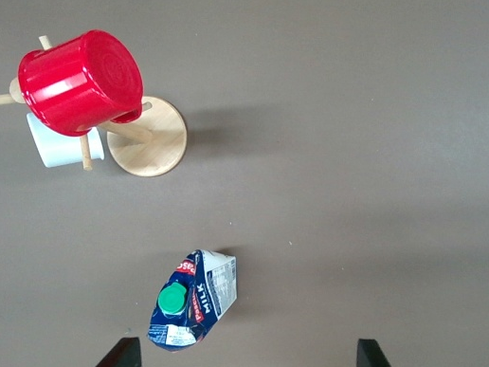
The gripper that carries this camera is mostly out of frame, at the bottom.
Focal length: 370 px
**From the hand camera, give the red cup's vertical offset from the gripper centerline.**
15.6 cm up

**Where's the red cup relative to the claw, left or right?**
Left

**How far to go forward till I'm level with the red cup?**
12.8 cm

